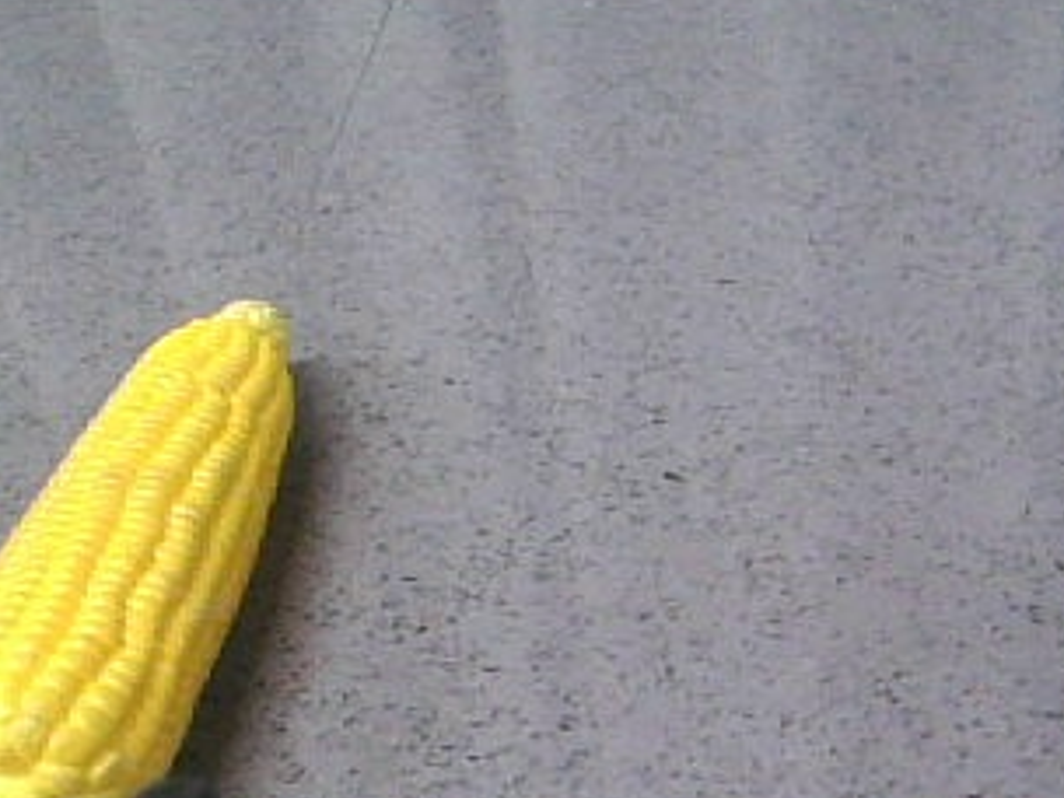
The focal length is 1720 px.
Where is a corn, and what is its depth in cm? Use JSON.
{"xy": [50, 705], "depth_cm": 31.6}
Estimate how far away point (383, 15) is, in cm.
69.0
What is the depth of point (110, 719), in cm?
32.0
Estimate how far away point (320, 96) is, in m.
0.631
